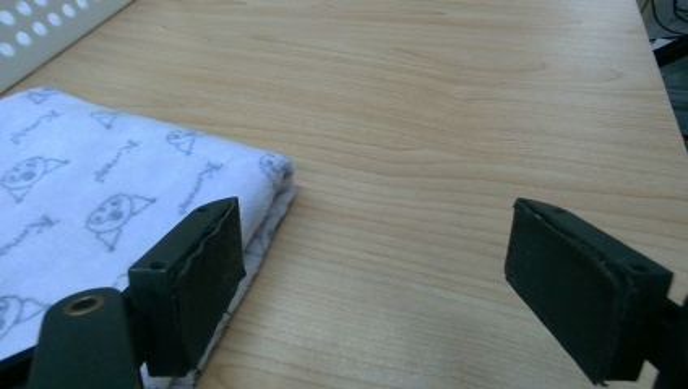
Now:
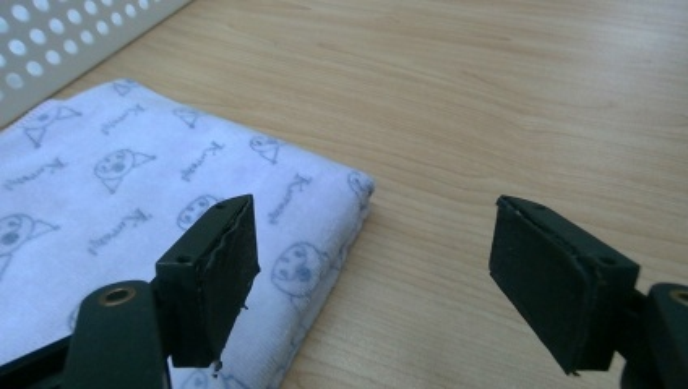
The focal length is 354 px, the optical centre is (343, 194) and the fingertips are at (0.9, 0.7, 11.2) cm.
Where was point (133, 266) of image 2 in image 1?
[34, 274]
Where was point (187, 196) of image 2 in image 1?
[99, 197]
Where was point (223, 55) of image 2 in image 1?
[155, 57]
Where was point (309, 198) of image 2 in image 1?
[217, 184]
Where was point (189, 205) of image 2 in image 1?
[100, 205]
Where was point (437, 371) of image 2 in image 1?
[371, 352]
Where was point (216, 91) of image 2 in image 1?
[147, 93]
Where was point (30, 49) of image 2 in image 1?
out of view
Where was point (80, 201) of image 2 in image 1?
out of view
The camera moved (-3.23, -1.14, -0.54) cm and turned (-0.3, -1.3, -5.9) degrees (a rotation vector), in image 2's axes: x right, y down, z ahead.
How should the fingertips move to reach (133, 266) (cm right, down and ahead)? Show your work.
In image 1: (34, 274)
Lens distortion: small
With the camera's turn undone = (34, 274) rotated by (0.3, 1.3, 5.9) degrees = (42, 239)
Shift in x = 42 - 133 = -91 px
Pixels from centre = 42 - 343 = -301 px
Depth = (focal length · move right - pixels from centre · move ahead) / shift = (354 · (-3.23) - (-301) · (-0.54)) / (-91) = (-1143.42 - 162.54) / (-91) = -1305.96 / (-91) = 14.4 cm
Right of the camera = (x - centre x) · depth / focal length = (133 - 343) · 14.4 / 354 = -8.5 cm
Down from the camera = (y - centre y) · depth / focal length = (266 - 194) · 14.4 / 354 = 2.9 cm
Offset = (right, down, depth) - fingertips = (-8.5, 2.9, 14.4) - (0.9, 0.7, 11.2) = (-9.4, 2.2, 3.2) cm
Between the fingers? no
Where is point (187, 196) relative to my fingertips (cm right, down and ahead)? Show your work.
In image 1: (99, 197)
Lens distortion: small
With the camera's turn undone = (99, 197) rotated by (0.3, 1.3, 5.9) degrees = (112, 171)
Shift in x = 112 - 187 = -75 px
Pixels from centre = 112 - 343 = -231 px
Depth = (focal length · move right - pixels from centre · move ahead) / shift = (354 · (-3.23) - (-231) · (-0.54)) / (-75) = (-1143.42 - 124.74) / (-75) = -1268.16 / (-75) = 16.9 cm
Right of the camera = (x - centre x) · depth / focal length = (187 - 343) · 16.9 / 354 = -7.4 cm
Down from the camera = (y - centre y) · depth / focal length = (196 - 194) · 16.9 / 354 = 0.1 cm
Offset = (right, down, depth) - fingertips = (-7.4, 0.1, 16.9) - (0.9, 0.7, 11.2) = (-8.3, -0.6, 5.7) cm
Between the fingers? no
